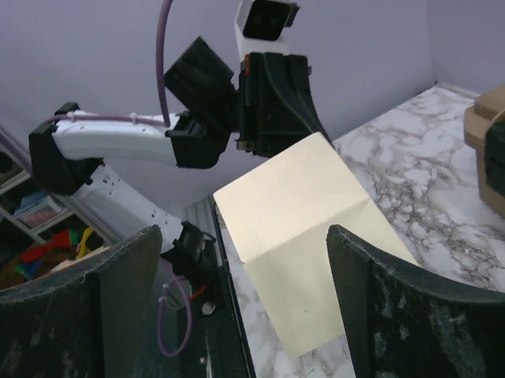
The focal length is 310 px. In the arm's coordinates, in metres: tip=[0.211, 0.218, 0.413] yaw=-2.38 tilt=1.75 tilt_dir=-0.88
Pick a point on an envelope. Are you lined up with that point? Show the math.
Envelope: at (279, 209)
Spot straight below the gripper: (306, 322)
Error right in the image ≈ 0.001 m
Error up in the image ≈ 0.071 m
Image right, in the arm's axes = (cos(yaw), sin(yaw)) = (cos(-2.38), sin(-2.38)) = (-0.724, -0.690)
Image up, in the arm's axes = (-sin(yaw), cos(yaw)) = (0.690, -0.724)
Move = error right × image right + error up × image up = 0.001 × (-0.724, -0.690) + 0.071 × (0.690, -0.724) = (0.048, -0.052) m
Goal = tip + move = (0.211, 0.218) + (0.048, -0.052) = (0.259, 0.166) m
Distance to move = √(0.048² + (-0.052)²) = 0.071 m
Lined up (within 0.02 m)? 0.071 ≥ 0.02, so no
